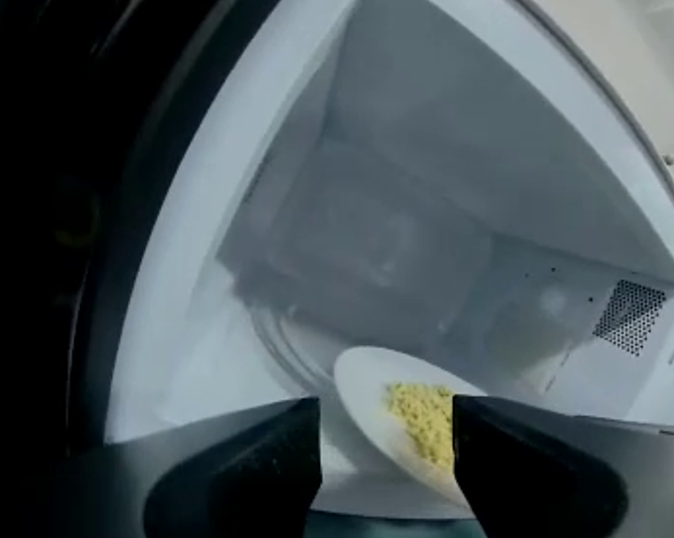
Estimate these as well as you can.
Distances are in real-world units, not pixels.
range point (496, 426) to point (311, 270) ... 12 inches
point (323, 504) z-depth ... 5 inches
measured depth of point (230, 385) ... 6 inches
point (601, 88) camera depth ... 3 inches
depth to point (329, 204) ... 14 inches
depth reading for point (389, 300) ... 15 inches
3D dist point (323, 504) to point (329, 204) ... 12 inches
